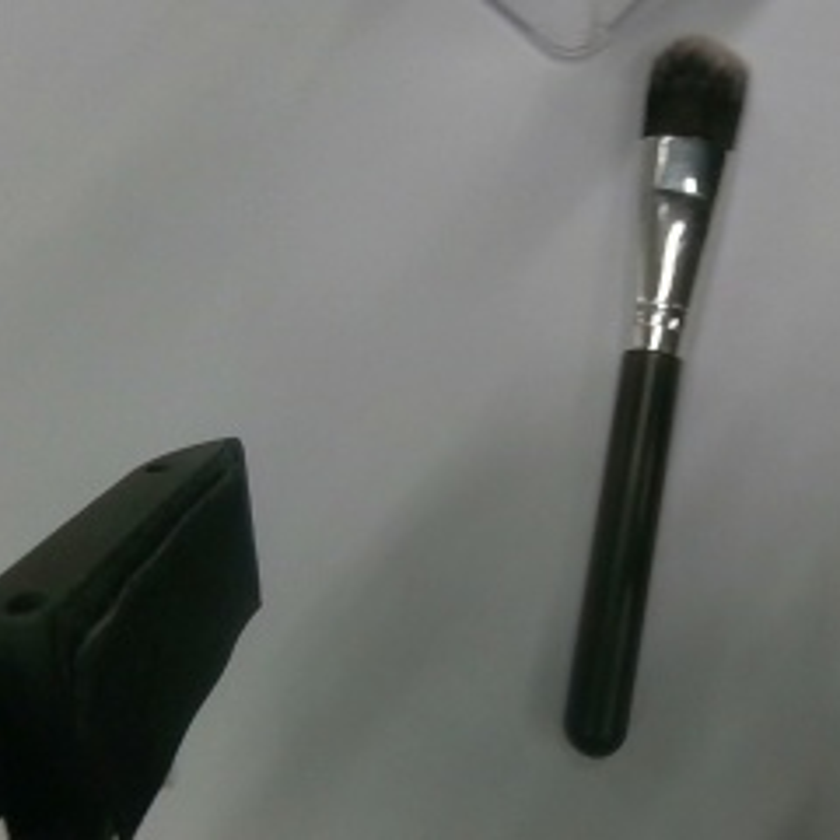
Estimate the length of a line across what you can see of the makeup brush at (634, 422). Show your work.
Actual size ≈ 13.8 cm
Opposite edges: (575, 746), (704, 44)
Size in the image = √((704 − 575)² + (746 − 44)²) = 714 px
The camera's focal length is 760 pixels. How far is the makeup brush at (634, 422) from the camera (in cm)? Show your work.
Depth = focal length × actual size / size in the image = 760 × 13.8 / 714 = 14.7 cm
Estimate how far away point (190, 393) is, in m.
0.156
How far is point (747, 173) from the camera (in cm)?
15.7
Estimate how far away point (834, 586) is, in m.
0.145
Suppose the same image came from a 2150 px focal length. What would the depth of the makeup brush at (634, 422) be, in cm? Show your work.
Depth = focal length × actual size / size in the image = 2150 × 13.8 / 714 = 41.6 cm
